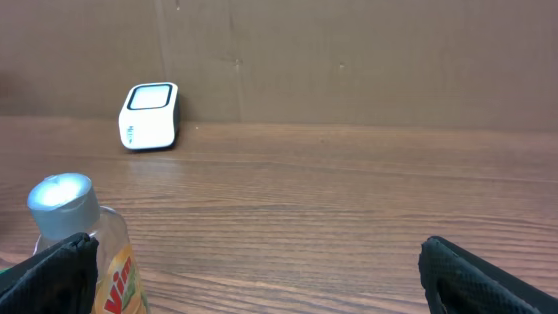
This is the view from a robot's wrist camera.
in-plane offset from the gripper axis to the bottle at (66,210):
10.3 cm left; 3.4 cm down
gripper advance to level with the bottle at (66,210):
6.2 cm
